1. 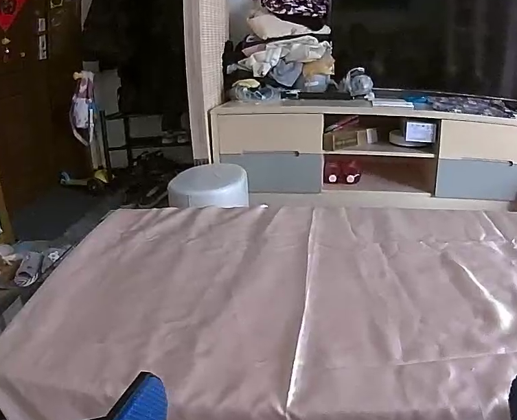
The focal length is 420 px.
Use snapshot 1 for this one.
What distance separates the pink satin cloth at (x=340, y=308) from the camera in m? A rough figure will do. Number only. 0.5
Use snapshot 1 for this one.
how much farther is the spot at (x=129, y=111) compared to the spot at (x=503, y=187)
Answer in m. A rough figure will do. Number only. 0.5
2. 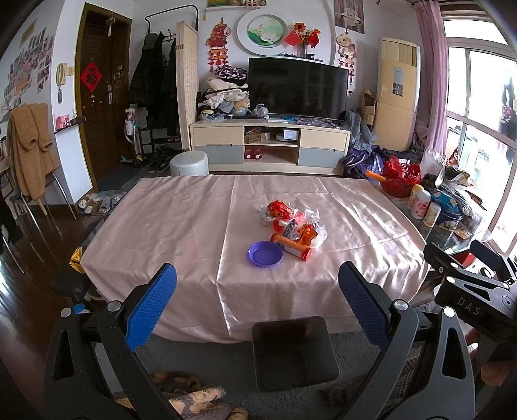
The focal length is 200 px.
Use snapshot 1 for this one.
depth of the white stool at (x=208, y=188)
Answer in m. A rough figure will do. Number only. 1.5
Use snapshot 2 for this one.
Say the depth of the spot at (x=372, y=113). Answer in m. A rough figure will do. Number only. 1.7
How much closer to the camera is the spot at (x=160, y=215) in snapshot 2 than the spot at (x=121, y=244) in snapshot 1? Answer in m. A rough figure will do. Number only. 0.2
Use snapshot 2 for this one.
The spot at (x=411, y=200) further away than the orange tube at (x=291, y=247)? Yes.
